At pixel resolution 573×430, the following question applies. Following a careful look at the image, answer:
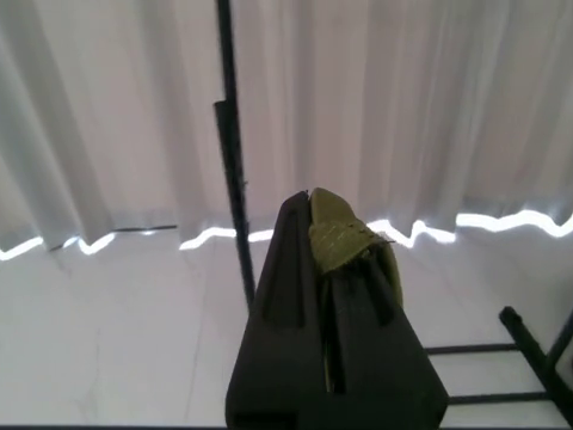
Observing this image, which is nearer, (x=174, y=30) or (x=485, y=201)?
(x=174, y=30)

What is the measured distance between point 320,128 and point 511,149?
674 mm

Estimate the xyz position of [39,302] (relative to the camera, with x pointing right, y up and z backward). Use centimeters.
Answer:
(-81.9, -29.2, -126.8)

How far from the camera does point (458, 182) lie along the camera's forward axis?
4.550 ft

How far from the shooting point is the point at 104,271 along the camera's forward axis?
1.371 metres

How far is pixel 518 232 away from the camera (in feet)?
4.906

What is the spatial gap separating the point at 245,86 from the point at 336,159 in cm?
40.1

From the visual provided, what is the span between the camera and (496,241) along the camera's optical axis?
1.456 metres

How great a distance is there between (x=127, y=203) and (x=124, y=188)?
0.067 meters

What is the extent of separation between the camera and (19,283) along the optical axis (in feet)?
4.378

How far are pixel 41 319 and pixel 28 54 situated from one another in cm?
80.6

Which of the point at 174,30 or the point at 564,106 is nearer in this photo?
the point at 174,30

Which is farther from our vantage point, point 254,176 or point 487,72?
point 254,176

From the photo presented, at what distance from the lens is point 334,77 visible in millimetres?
1208

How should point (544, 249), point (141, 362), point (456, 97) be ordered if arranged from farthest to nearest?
point (544, 249)
point (456, 97)
point (141, 362)

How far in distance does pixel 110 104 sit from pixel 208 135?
0.316m

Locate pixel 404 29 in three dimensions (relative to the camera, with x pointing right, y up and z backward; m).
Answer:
(0.340, 0.537, -1.132)

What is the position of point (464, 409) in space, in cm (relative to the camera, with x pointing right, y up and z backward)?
(43.2, -47.0, -94.3)

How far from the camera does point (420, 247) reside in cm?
144.3

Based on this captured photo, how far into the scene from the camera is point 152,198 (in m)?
1.409

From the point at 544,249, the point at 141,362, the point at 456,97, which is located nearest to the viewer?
the point at 141,362

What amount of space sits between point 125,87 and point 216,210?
52.7 cm

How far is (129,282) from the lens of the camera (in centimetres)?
133.1
